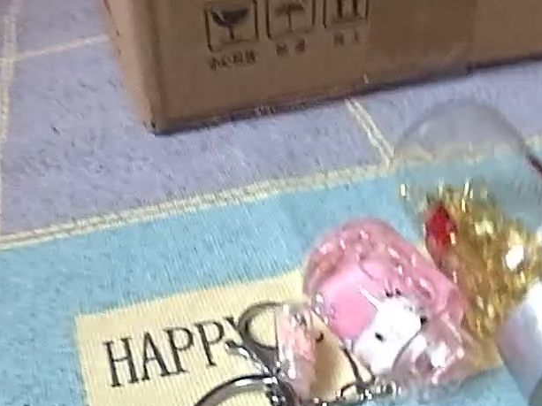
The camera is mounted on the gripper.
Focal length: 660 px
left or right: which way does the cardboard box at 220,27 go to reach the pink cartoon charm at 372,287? right
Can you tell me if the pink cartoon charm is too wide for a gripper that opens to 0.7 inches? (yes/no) yes
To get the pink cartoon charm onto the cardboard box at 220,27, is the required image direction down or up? up
